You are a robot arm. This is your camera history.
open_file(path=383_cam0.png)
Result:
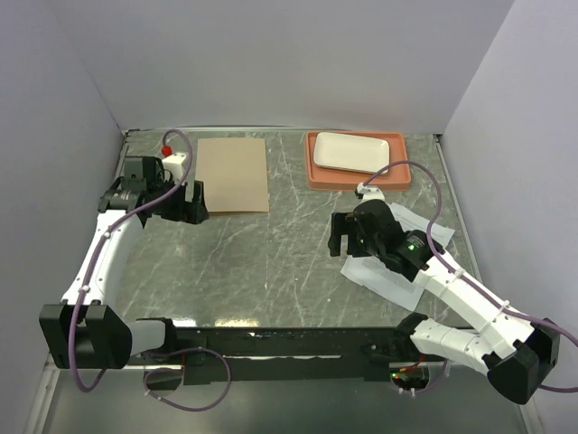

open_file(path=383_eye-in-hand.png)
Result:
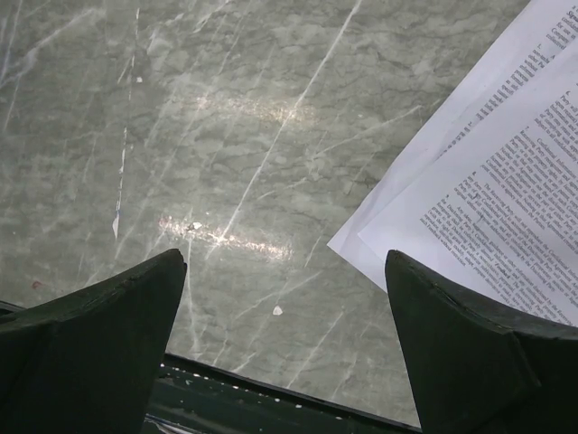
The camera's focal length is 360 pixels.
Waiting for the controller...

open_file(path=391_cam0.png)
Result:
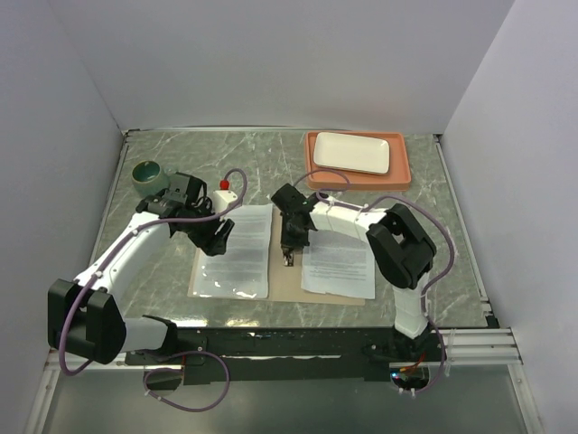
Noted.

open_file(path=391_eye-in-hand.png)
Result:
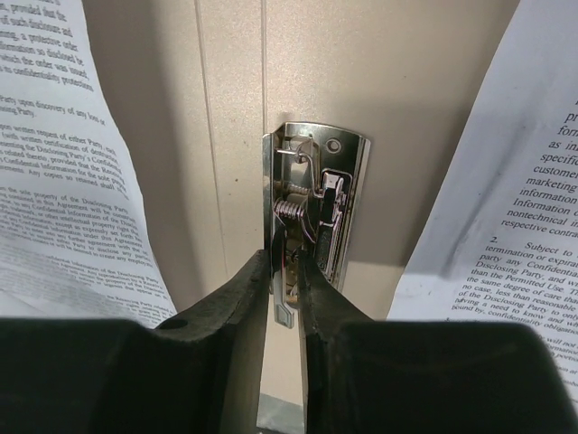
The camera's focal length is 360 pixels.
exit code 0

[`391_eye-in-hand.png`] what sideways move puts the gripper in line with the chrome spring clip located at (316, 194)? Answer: 0.5 inches to the right.
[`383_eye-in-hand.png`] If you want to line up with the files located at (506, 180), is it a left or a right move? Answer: My answer: right.
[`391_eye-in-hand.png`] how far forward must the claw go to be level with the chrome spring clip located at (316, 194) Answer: Approximately 0.3 inches.
